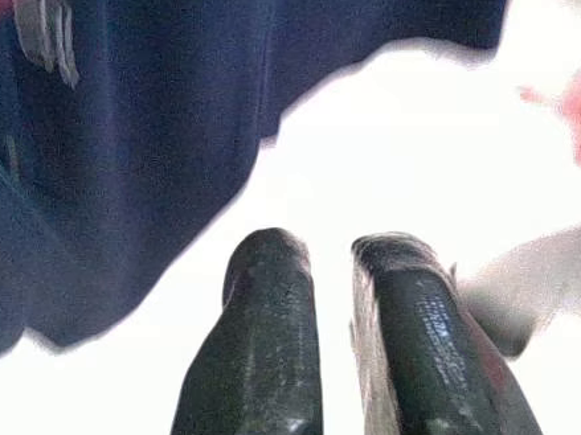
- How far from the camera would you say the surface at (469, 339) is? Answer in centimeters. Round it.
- Close to 6 cm.
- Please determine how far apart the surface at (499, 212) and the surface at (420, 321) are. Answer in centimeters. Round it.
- Straight line: 93 cm.
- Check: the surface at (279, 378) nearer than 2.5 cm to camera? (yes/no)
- no
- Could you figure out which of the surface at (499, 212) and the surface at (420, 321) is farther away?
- That would be the surface at (499, 212).
